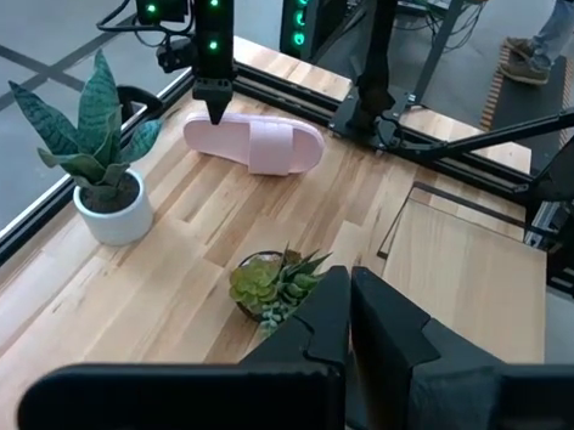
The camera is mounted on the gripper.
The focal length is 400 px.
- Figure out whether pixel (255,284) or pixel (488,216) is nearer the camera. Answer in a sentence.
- Pixel (255,284) is closer.
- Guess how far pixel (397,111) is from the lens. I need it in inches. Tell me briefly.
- 32.5 inches, roughly.
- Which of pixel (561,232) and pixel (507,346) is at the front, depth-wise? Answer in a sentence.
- The nearer one is pixel (507,346).
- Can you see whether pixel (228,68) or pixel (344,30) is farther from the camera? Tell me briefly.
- Pixel (344,30).
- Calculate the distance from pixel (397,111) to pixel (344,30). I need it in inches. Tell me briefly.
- ~69.0 inches
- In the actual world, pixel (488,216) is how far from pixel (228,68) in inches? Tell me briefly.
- Approximately 21.1 inches.
